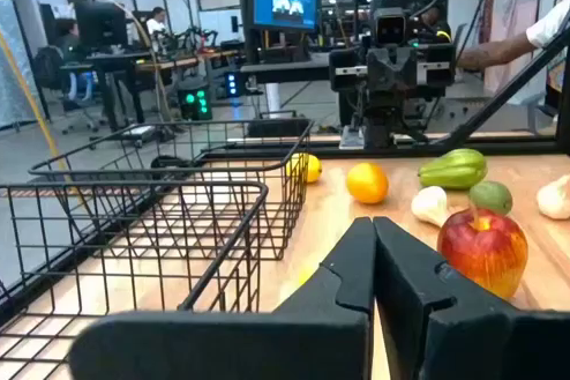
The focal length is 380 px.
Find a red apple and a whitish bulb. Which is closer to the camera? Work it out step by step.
Red apple: pixel (482, 245), depth ≈ 30.6 cm
Whitish bulb: pixel (555, 199), depth ≈ 48.4 cm
Compare the depths: 30.6 < 48.4
Closer to the camera: red apple
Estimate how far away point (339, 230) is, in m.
0.494
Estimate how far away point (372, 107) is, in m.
0.727
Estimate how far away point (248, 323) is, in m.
0.035
